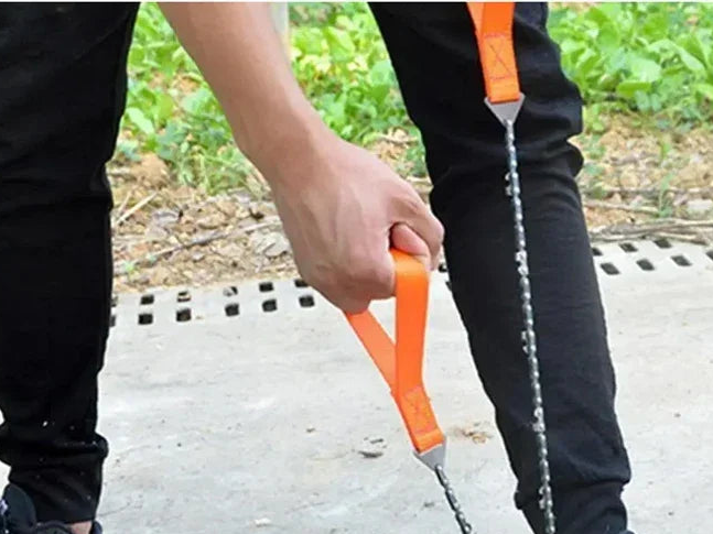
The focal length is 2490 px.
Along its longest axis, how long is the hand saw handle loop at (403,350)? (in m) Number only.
0.17

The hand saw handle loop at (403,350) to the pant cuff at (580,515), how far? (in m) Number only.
0.36

